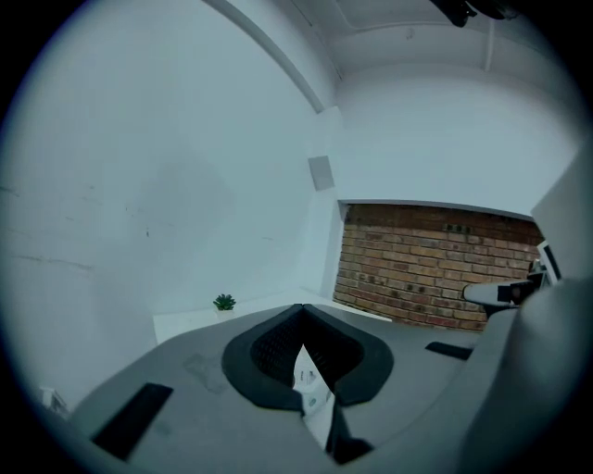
**Pixel x=193, y=267 is how far from the camera (centimetres)? No need to be exact. Digits only.**
39

**What depth would a depth sensor at the camera report for pixel x=189, y=300 (centimetres)? No need to be exact. Digits only.**
37

**How far is pixel x=227, y=217 located from pixel x=190, y=313 (centimetres)? No need to be exact. Digits only.**
36

**Checking: how far is pixel x=189, y=300 from pixel x=350, y=119 (centimetres)? No need to be exact. Digits only.**
150

**What's the as-the-crow-flies distance from pixel x=342, y=235 to pixel x=193, y=267 (centimetres)? No need to be exact. Digits only.**
92

